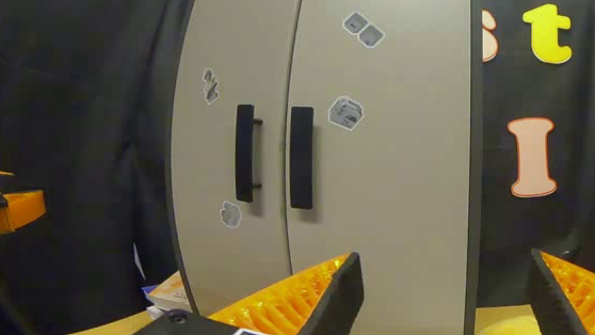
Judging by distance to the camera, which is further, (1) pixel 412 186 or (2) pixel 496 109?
(2) pixel 496 109

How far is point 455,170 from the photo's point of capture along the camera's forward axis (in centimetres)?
39.9

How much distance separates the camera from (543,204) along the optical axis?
0.931 m

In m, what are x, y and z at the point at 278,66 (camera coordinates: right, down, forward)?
(-0.034, -0.161, 0.485)

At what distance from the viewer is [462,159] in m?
0.395

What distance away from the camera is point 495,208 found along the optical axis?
100.0 centimetres

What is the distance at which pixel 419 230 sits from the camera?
42.5 centimetres

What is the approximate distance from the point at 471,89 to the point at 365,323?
16.62 inches

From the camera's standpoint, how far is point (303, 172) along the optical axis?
1.521 ft

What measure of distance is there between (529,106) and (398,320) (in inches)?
37.61

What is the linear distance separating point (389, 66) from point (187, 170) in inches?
14.87

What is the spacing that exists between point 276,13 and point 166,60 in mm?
1109

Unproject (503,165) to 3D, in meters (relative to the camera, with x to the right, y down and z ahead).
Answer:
(0.677, 0.009, 0.986)

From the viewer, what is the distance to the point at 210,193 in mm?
542

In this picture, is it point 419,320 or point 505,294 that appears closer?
point 419,320

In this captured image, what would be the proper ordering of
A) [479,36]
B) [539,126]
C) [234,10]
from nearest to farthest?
[479,36] → [234,10] → [539,126]

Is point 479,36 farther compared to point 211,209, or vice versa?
point 211,209

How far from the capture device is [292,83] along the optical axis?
1.566ft

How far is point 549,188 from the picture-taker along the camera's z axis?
36.23 inches

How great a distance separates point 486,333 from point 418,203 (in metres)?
0.470

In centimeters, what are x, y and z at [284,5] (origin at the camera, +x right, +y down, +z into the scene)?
(-4.1, -27.6, 48.5)

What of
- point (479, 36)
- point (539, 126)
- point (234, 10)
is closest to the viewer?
point (479, 36)

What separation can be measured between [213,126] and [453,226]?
391mm
